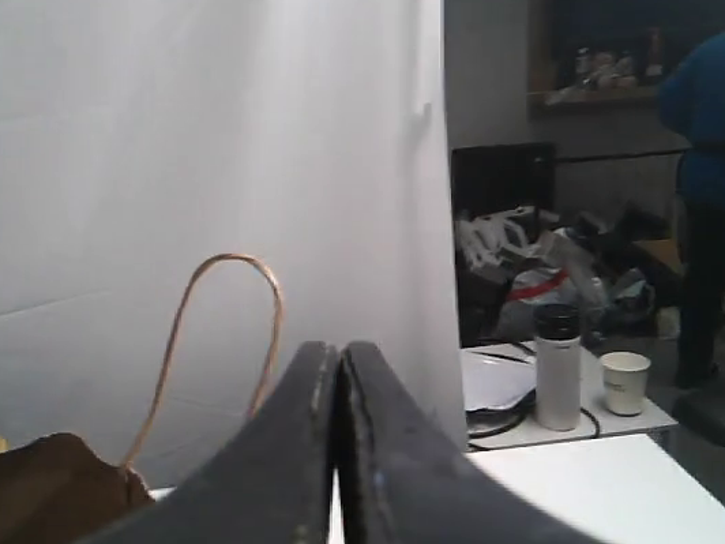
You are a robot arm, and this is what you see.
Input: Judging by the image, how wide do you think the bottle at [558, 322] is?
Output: Somewhere near 6.2 cm.
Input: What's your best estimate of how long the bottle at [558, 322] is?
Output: Maybe 19.2 cm.
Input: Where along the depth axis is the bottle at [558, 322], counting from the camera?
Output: Roughly 101.0 cm from the viewpoint.
